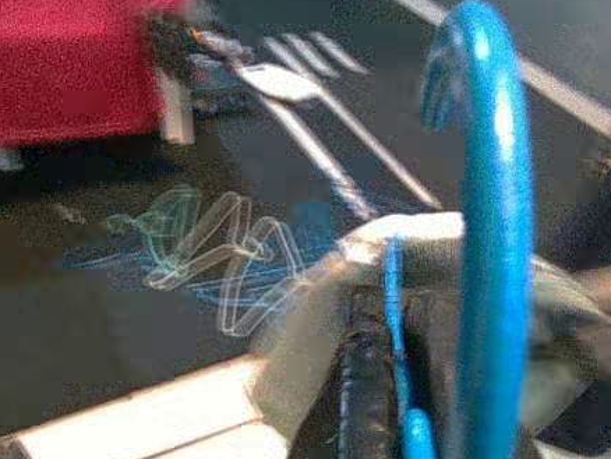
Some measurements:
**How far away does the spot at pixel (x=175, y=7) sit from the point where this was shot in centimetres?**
130 cm

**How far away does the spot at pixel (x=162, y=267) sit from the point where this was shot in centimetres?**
126 cm

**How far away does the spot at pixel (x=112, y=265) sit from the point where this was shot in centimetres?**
124 cm

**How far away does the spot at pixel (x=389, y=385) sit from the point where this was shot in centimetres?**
7 cm

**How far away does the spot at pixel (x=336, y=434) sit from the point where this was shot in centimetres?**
7 cm

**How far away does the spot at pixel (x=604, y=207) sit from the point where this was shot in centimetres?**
79 cm

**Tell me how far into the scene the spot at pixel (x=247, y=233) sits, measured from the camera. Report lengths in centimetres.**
137 cm

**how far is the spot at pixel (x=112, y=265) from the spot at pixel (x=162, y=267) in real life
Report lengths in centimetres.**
10 cm

